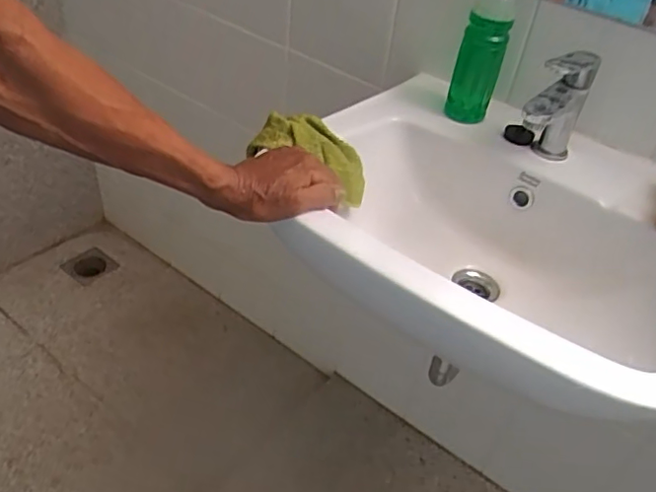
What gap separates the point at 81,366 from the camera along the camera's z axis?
1387mm

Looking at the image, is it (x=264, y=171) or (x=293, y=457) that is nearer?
(x=264, y=171)

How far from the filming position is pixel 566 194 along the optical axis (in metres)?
0.675

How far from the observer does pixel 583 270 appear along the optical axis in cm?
67.7

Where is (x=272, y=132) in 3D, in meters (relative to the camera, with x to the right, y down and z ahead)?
(-0.062, -0.128, 0.644)

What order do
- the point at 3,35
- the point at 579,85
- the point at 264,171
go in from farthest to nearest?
the point at 579,85
the point at 264,171
the point at 3,35

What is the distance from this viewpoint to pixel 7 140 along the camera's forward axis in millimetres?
1381

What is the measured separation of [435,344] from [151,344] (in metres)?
1.085

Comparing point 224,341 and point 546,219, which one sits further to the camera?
point 224,341

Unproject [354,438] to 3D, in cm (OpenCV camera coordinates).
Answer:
(6.1, 43.9, 130.2)

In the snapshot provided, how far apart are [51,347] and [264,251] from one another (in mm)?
573

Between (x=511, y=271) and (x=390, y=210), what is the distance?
179 millimetres

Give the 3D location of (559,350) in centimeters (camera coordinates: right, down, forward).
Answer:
(18.7, 8.4, 45.5)

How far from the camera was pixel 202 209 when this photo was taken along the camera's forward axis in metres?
1.582

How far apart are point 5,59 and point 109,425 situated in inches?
44.61

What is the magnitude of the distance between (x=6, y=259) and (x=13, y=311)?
0.555 feet

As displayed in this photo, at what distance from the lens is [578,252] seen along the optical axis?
2.232ft

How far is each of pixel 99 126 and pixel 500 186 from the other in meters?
0.497

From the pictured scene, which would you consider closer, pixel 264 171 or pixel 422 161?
pixel 264 171

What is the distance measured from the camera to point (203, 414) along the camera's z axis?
1.368 m

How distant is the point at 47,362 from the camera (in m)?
1.387

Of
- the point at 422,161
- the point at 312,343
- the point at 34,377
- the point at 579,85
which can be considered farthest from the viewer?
the point at 312,343

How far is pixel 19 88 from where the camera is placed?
0.371 m
